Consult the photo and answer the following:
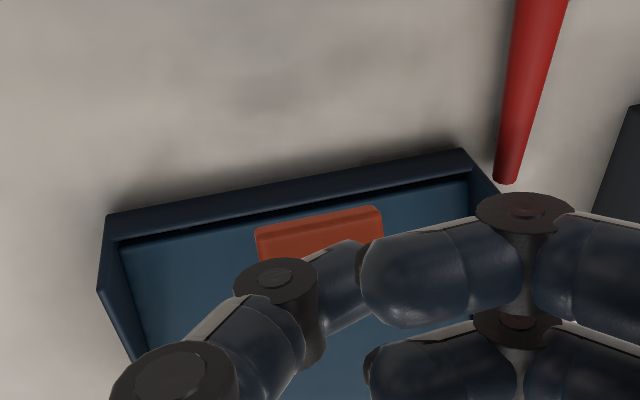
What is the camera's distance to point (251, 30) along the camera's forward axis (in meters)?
0.167

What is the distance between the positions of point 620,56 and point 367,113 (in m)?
0.107

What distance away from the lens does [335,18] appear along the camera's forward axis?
171mm

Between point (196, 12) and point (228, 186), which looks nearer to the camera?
point (196, 12)

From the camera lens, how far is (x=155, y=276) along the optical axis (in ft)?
0.643

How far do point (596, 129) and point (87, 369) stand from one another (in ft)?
0.853

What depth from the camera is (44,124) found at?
0.555 ft

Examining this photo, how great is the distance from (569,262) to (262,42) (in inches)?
4.89

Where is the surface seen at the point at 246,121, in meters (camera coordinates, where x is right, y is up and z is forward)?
(-0.026, 0.028, 0.186)

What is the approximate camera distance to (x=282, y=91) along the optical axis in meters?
0.182

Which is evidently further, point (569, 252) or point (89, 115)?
point (89, 115)

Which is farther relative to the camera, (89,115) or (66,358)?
(66,358)

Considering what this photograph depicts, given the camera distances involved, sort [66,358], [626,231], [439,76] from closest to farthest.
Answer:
1. [626,231]
2. [439,76]
3. [66,358]

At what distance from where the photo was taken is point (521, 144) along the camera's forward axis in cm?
20.5

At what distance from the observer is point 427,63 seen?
18.9 centimetres

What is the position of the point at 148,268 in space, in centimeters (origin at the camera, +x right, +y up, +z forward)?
(-6.5, -2.6, 19.4)

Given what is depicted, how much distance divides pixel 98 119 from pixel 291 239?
0.255 ft

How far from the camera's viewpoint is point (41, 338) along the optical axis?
22.7 centimetres

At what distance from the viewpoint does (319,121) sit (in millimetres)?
193

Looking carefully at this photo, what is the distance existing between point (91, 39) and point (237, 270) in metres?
0.096

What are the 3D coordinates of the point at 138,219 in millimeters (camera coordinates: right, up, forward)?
(-67, -7, 191)

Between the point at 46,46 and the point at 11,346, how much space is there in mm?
141

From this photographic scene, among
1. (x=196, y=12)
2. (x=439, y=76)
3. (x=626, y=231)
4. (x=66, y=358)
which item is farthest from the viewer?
(x=66, y=358)
